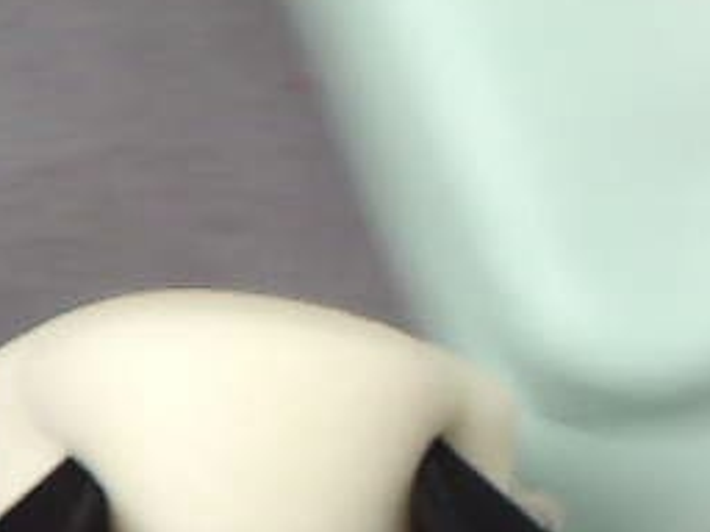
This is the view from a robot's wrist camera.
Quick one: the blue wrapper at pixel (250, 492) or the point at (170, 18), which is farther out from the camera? not in this picture
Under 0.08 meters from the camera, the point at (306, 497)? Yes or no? no
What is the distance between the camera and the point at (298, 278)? 0.285 meters
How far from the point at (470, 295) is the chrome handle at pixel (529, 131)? no chrome handle visible
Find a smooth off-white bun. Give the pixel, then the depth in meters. (228, 525), 0.106 meters
